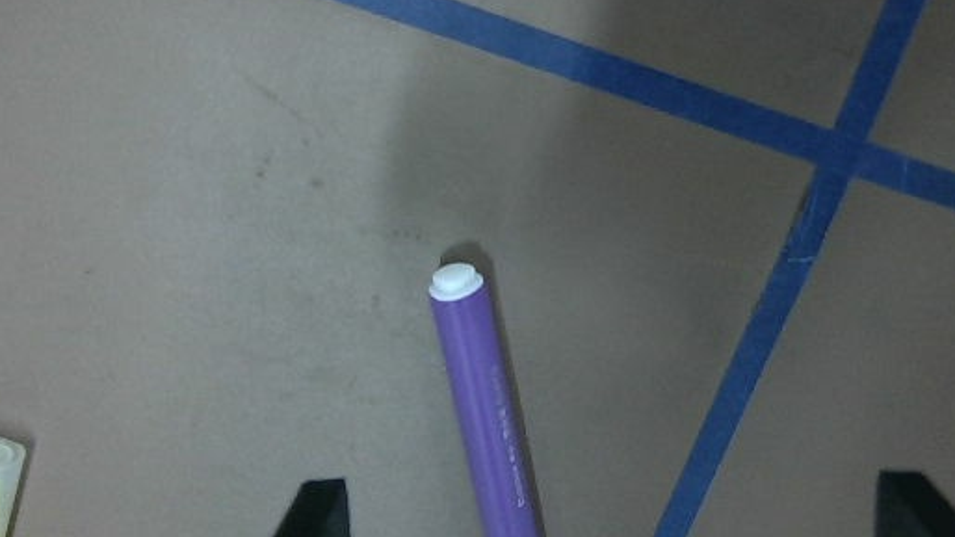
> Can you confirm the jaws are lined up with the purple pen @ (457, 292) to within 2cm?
no
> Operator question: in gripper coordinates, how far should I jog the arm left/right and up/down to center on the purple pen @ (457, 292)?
3.5cm left and 2.1cm up
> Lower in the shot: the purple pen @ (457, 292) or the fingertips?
the fingertips
